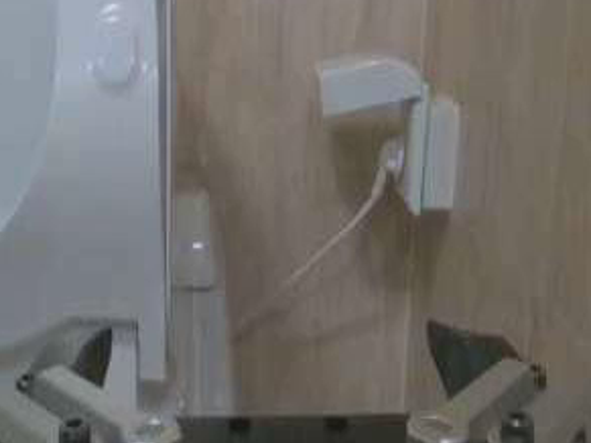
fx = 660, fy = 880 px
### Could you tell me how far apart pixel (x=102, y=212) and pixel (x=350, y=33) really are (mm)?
460 mm

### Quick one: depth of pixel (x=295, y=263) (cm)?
89.5 cm, roughly.

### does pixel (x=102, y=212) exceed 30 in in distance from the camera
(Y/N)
N.

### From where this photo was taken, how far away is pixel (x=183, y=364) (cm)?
About 68.4 cm from the camera.

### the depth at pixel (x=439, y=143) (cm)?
Its depth is about 74.9 cm.

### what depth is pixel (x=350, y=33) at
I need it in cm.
It's 85.3 cm away.

